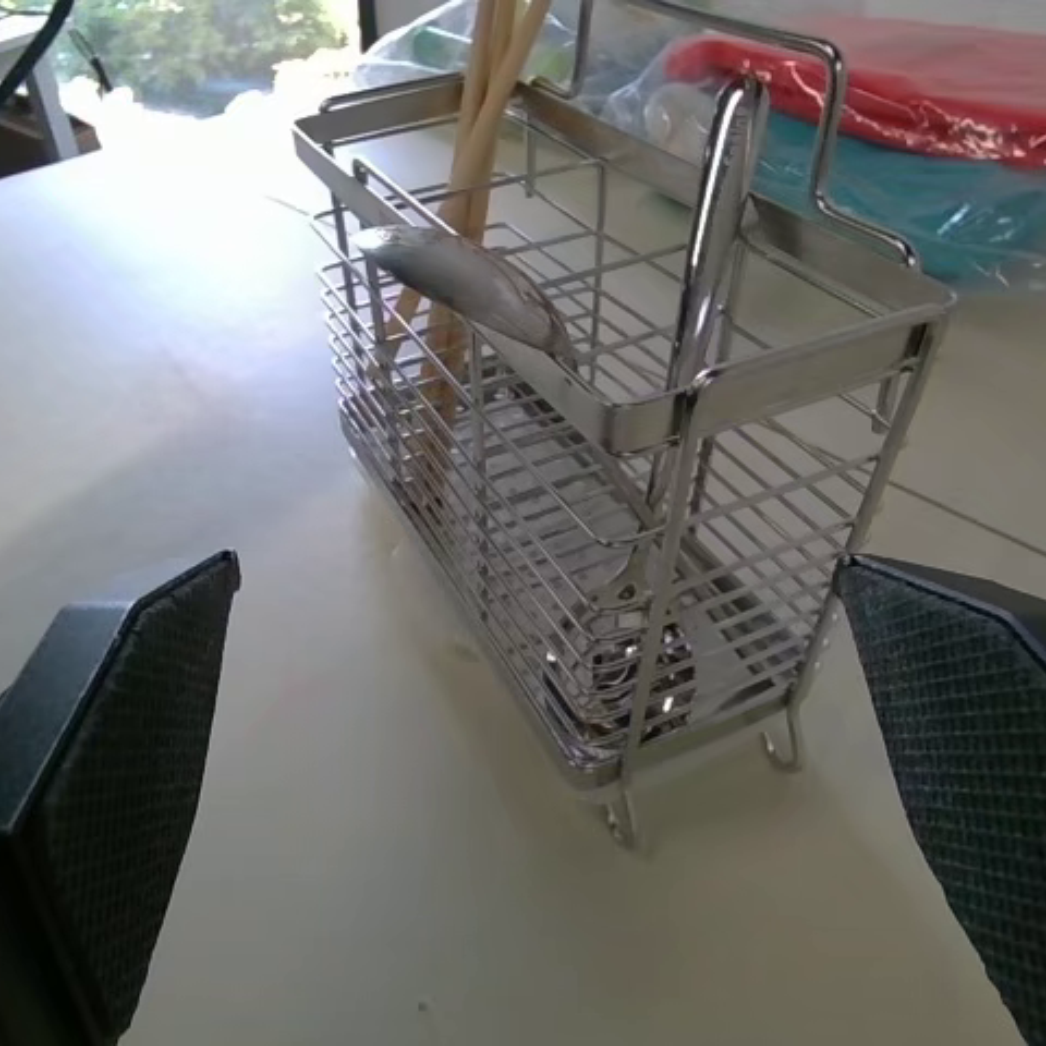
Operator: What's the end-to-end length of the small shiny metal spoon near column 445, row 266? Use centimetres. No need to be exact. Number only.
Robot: 5
